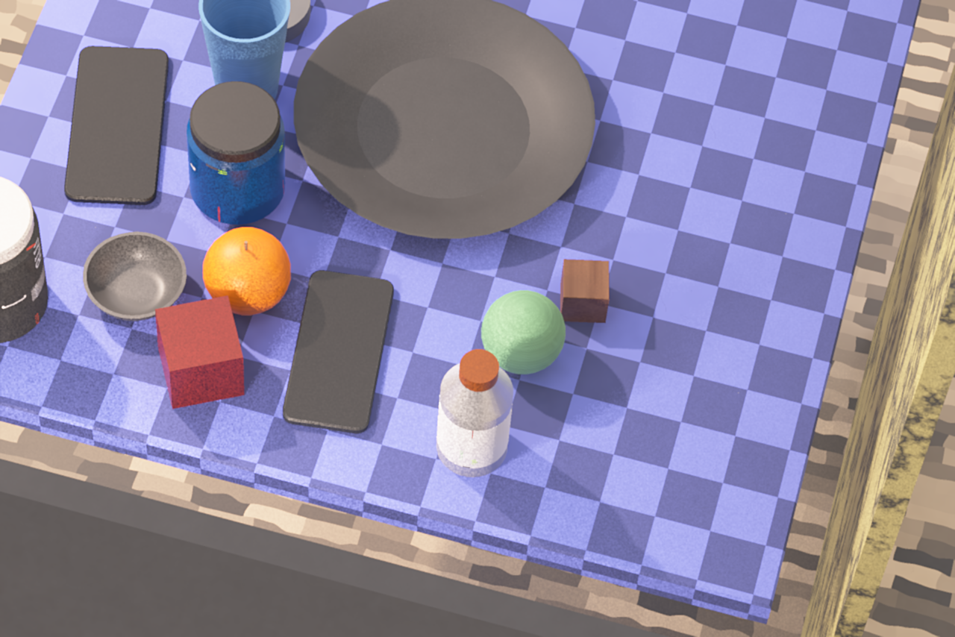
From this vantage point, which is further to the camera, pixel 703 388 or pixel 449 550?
pixel 449 550

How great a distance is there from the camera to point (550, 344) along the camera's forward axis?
238.1 centimetres

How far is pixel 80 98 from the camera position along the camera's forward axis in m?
2.536

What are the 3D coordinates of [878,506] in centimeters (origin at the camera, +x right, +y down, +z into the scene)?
(28.2, 13.2, 213.6)

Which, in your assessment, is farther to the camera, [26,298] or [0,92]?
[0,92]

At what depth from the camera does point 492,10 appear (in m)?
2.587

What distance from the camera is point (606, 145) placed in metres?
2.546

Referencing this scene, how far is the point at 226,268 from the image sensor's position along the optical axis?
2393 mm

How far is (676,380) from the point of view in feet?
7.964

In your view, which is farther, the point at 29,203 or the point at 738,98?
the point at 738,98

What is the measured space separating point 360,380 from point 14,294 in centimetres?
27.9

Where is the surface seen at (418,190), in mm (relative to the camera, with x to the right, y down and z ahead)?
(-48, -106, 2508)

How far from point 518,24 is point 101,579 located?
3.064 ft

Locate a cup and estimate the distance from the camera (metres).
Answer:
[245, 39], 2.445 metres

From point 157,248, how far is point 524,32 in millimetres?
375

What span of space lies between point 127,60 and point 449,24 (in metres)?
0.274

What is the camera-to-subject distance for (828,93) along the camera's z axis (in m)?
2.585

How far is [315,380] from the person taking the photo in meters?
2.402

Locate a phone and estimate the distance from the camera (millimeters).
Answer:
[338, 352], 2417 millimeters
